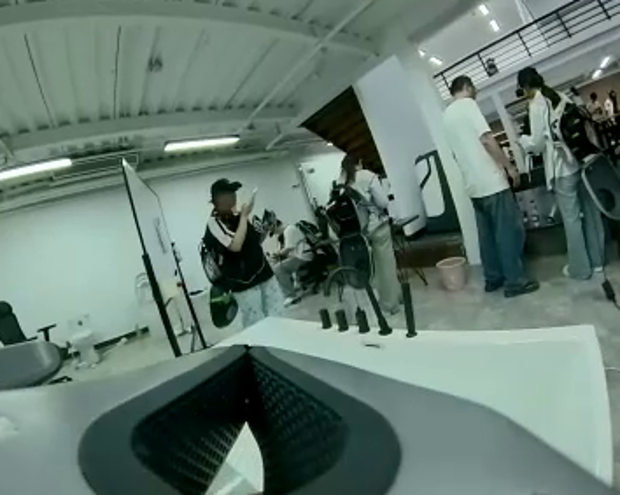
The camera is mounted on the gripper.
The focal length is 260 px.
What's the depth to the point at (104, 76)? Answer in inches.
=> 63.3
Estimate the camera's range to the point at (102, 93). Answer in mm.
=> 1812
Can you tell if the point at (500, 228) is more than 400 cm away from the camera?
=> no
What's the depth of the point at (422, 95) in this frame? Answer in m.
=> 2.610
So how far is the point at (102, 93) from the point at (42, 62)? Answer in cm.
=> 74.7
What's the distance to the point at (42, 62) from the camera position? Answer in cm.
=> 107.1
